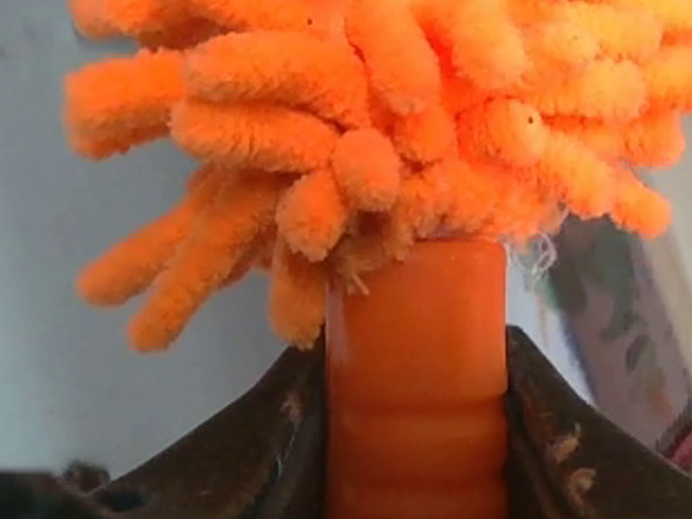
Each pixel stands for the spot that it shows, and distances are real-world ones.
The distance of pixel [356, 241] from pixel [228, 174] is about 18 millimetres.
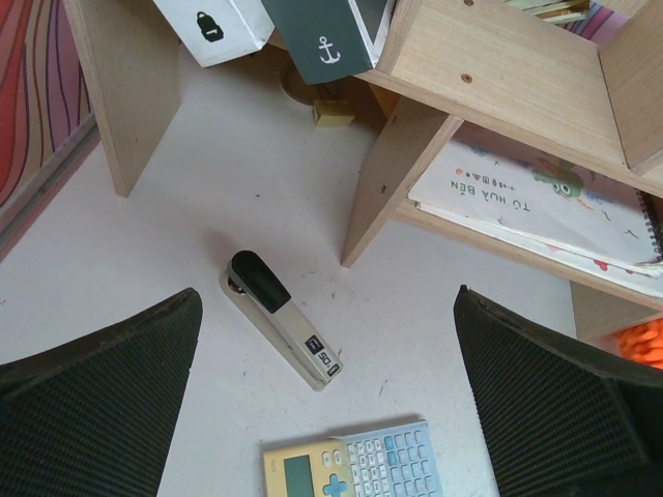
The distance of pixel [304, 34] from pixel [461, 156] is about 244 millimetres.
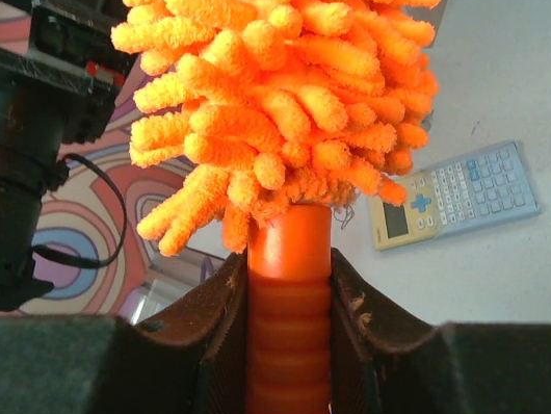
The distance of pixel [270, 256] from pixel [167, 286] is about 554 millimetres.
